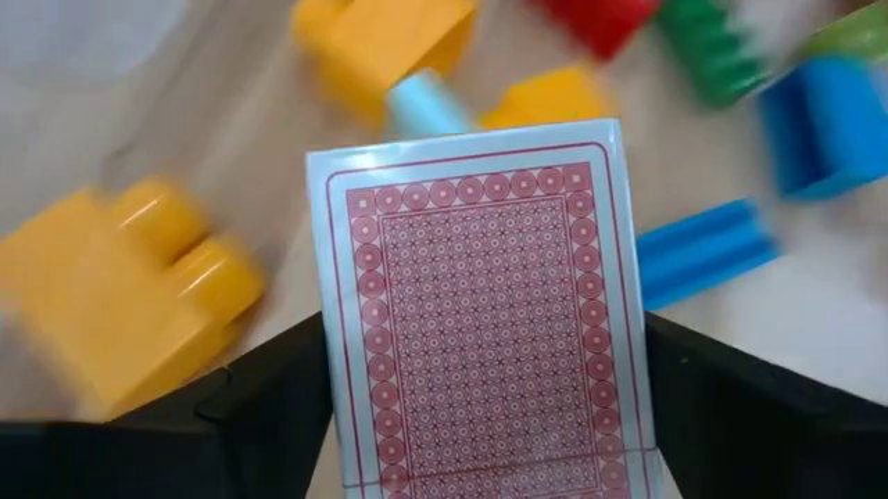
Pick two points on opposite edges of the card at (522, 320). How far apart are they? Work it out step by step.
Actual span ≈ 6.2 cm
Edges: (328, 343), (641, 307)
Span in pixels = √((641 - 328)² + (343 - 307)²) = 315 px
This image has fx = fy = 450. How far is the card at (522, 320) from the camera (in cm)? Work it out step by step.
Distance from the camera = focal length × actual span / span in pixels = 450 × 6.2 / 315 = 8.9 cm
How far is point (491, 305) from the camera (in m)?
0.09
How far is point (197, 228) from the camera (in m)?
0.16
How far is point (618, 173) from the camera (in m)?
0.09
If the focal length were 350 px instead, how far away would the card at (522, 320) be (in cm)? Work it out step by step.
Distance from the camera = focal length × actual span / span in pixels = 350 × 6.2 / 315 = 6.9 cm
